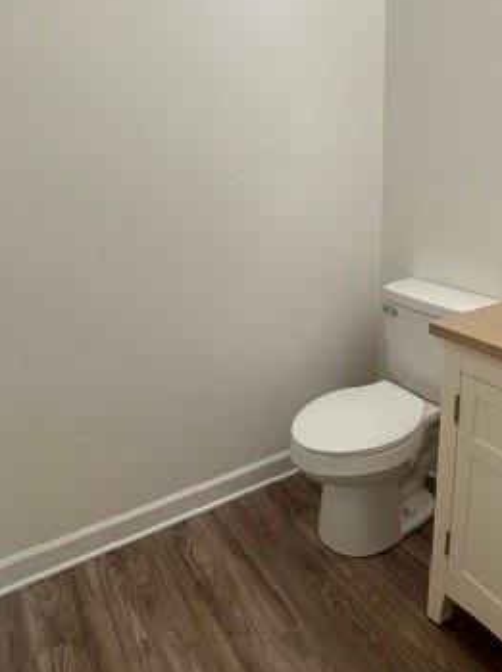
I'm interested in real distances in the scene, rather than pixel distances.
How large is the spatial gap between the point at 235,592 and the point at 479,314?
111 centimetres

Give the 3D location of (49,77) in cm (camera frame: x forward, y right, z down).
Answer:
(137, -54, -70)

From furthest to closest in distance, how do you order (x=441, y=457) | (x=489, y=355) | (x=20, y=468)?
1. (x=20, y=468)
2. (x=441, y=457)
3. (x=489, y=355)

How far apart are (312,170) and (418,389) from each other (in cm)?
88

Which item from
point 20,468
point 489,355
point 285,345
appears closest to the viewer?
point 489,355

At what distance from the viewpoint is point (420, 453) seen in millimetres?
1882

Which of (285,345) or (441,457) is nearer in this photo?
(441,457)

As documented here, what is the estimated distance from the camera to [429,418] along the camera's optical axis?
5.56 ft

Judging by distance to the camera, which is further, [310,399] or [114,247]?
[310,399]

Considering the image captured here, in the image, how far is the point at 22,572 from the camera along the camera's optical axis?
174 centimetres

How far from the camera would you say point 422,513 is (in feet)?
6.19

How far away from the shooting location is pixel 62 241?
151 centimetres

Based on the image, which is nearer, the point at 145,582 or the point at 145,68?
the point at 145,68

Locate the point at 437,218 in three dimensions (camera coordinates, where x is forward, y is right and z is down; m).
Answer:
(1.81, 0.68, -0.43)

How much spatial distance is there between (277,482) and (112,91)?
1.55m

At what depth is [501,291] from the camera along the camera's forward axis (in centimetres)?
166

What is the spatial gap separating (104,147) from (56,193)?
7.6 inches

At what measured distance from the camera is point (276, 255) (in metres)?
1.87

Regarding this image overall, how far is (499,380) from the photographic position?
1144 mm

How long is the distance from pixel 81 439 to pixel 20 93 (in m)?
1.04

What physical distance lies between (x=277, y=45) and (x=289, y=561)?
67.0 inches

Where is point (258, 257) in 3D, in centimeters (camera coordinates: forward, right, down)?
(184, 3, -29)

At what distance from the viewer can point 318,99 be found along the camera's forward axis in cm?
177
